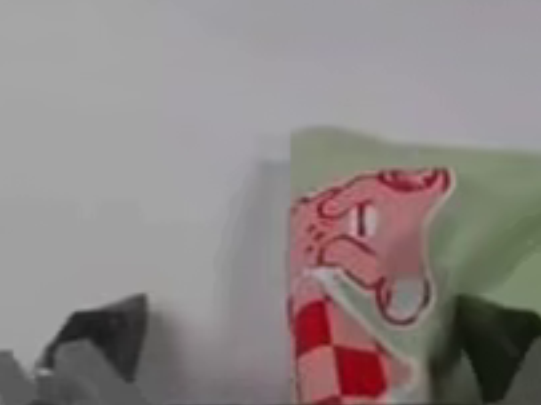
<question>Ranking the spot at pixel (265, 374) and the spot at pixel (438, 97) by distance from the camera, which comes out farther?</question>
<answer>The spot at pixel (438, 97)</answer>
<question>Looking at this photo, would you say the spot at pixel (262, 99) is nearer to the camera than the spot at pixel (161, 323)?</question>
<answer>No</answer>
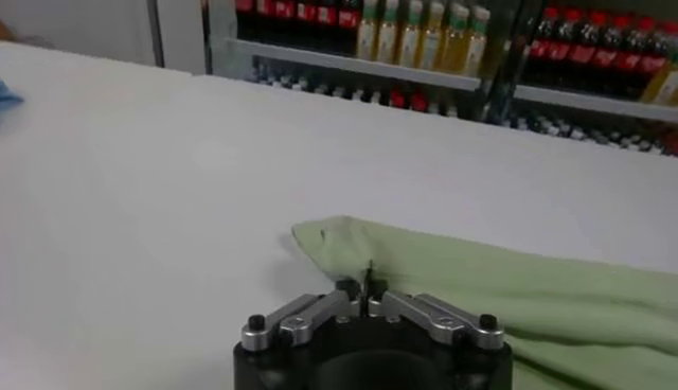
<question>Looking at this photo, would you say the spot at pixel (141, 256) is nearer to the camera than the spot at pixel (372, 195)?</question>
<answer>Yes</answer>
